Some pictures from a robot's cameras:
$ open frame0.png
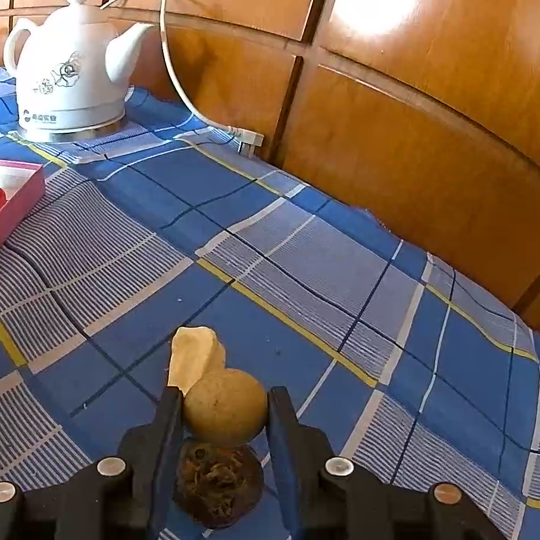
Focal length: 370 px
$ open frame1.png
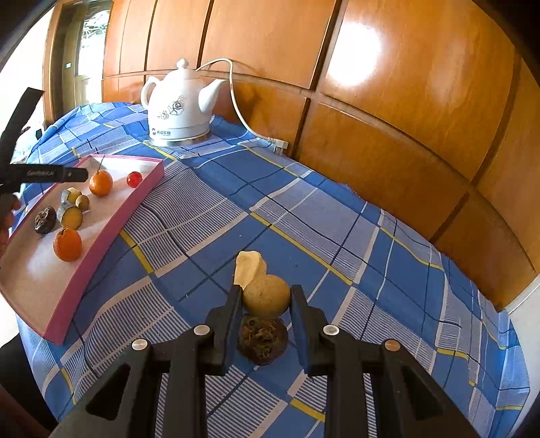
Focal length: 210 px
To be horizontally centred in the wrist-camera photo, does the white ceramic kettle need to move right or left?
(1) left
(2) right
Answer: 2
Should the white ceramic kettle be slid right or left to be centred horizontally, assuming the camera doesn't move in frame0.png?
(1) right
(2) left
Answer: 1
